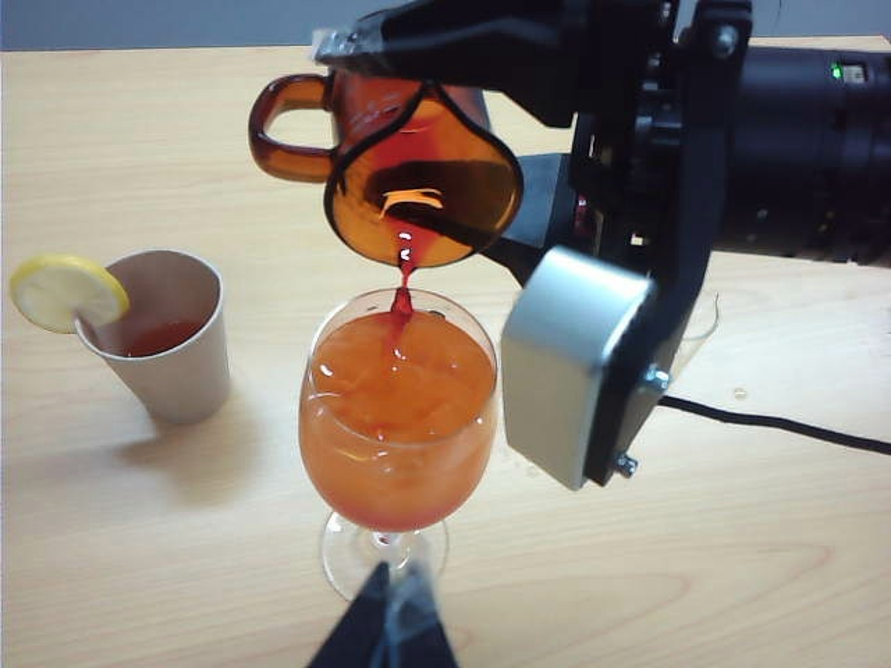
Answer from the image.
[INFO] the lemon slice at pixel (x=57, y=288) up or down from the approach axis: down
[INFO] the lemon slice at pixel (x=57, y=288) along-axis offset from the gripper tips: 228 mm
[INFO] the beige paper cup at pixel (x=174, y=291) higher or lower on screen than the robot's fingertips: higher
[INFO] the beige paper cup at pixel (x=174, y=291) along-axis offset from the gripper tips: 282 mm
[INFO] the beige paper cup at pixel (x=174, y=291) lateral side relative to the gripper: left
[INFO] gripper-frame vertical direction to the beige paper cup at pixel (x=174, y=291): down
